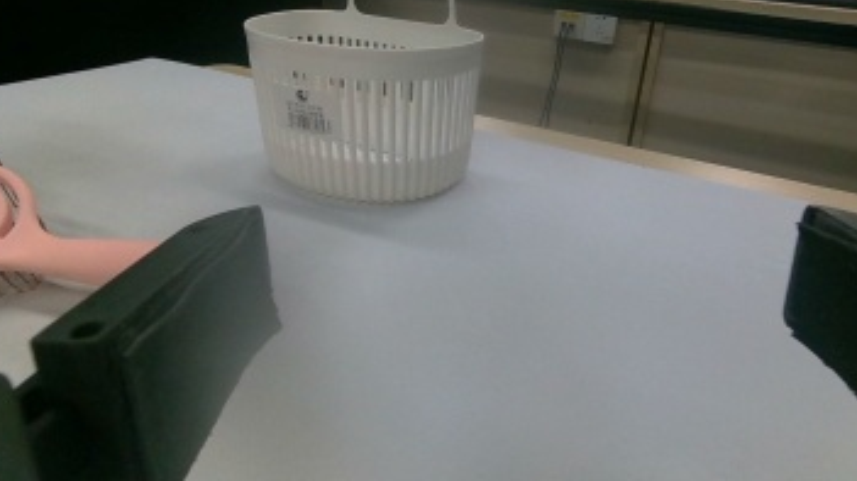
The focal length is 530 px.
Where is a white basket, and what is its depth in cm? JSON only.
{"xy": [365, 76], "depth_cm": 29.9}
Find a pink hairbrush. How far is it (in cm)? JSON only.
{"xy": [8, 242], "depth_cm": 23.1}
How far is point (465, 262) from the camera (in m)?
0.289
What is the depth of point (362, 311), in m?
0.246
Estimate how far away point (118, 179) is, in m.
0.350
